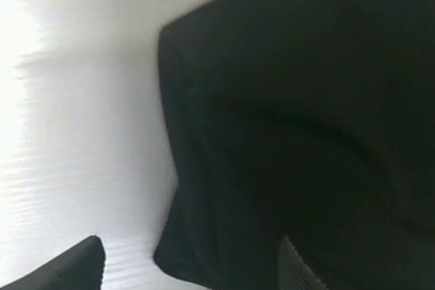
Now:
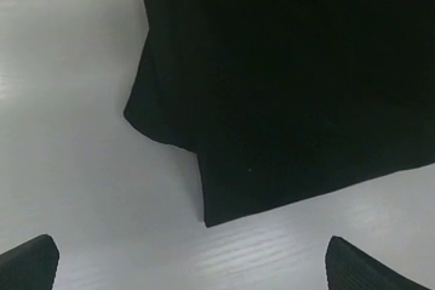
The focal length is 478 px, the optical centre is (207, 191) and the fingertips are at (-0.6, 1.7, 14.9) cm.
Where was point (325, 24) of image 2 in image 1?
[372, 172]
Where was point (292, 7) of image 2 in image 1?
[336, 160]
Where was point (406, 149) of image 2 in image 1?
out of view
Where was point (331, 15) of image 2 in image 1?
[379, 162]
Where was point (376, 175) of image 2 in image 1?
out of view
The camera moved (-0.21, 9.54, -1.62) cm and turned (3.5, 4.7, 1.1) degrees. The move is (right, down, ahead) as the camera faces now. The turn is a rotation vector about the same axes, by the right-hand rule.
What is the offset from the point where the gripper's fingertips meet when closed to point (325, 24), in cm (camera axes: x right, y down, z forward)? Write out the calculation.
In image 1: (372, 172)
Lens distortion: small
Corrected for the turn = (372, 172) rotated by (-3.5, -4.7, -1.1) degrees = (329, 199)
Parallax in y = 199 - 24 = 175 px
Pixels from centre = 199 - 191 = 8 px
Depth = (focal length * move down - pixels from centre * move ahead) / parallax = (478 * 9.54 - 8 * (-1.62)) / 175 = (4560.12 - (-12.96)) / 175 = 4573.08 / 175 = 26.1 cm
Right of the camera = (x - centre x) * depth / focal length = (325 - 207) * 26.1 / 478 = 6.4 cm
Down from the camera = (y - centre y) * depth / focal length = (24 - 191) * 26.1 / 478 = -9.1 cm
Offset = (right, down, depth) - fingertips = (6.4, -9.1, 26.1) - (-0.6, 1.7, 14.9) = (7.0, -10.8, 11.2) cm
Is that point where the fingertips would close? no
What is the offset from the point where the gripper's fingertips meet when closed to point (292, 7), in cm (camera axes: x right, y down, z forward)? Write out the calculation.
In image 1: (336, 160)
Lens distortion: small
Corrected for the turn = (336, 160) rotated by (-3.5, -4.7, -1.1) degrees = (294, 188)
Parallax in y = 188 - 7 = 181 px
Pixels from centre = 188 - 191 = -3 px
Depth = (focal length * move down - pixels from centre * move ahead) / parallax = (478 * 9.54 - (-3) * (-1.62)) / 181 = (4560.12 - 4.86) / 181 = 4555.26 / 181 = 25.2 cm
Right of the camera = (x - centre x) * depth / focal length = (292 - 207) * 25.2 / 478 = 4.5 cm
Down from the camera = (y - centre y) * depth / focal length = (7 - 191) * 25.2 / 478 = -9.7 cm
Offset = (right, down, depth) - fingertips = (4.5, -9.7, 25.2) - (-0.6, 1.7, 14.9) = (5.1, -11.4, 10.3) cm
Is that point where the fingertips would close? no
